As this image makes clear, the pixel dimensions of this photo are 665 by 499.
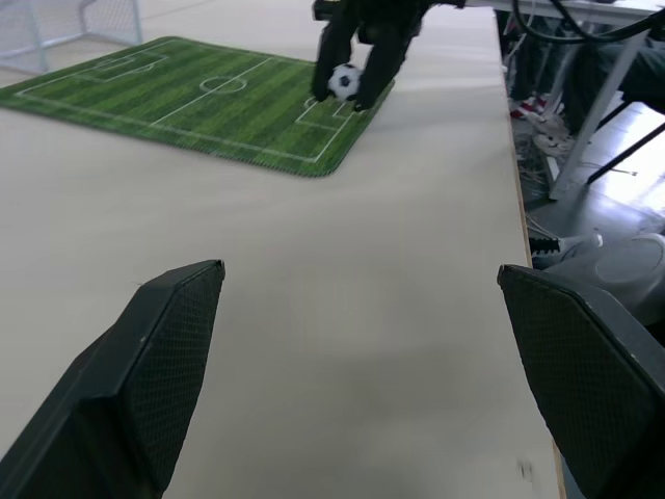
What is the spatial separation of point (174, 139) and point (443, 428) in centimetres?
20.3

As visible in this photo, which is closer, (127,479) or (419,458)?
(127,479)

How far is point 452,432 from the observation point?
110 millimetres

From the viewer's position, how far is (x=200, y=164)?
21.6 cm

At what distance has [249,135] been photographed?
0.242 metres

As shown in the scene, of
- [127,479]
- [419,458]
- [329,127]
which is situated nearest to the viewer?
[127,479]

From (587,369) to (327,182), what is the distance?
0.530 feet

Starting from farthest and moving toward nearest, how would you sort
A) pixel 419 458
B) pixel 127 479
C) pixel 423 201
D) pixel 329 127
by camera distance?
pixel 329 127, pixel 423 201, pixel 419 458, pixel 127 479

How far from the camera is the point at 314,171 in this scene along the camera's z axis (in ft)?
0.711

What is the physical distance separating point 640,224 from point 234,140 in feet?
4.804

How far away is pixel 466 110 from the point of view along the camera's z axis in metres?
0.311

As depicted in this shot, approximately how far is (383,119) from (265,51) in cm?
16.9

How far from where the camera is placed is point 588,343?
0.069 metres

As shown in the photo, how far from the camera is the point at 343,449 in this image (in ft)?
0.340

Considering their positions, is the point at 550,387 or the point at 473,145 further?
the point at 473,145

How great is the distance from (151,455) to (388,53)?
24.2 centimetres

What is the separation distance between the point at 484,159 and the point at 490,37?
35.5cm

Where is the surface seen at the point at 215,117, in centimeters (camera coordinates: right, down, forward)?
(-7.3, -8.4, 25.7)

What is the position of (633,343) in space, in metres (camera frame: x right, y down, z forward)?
(0.047, 0.014, 0.063)

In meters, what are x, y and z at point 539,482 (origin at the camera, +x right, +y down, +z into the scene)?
(0.053, 0.059, 0.103)

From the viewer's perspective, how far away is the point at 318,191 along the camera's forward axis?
8.08 inches

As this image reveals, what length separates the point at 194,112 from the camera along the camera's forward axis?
26.0cm
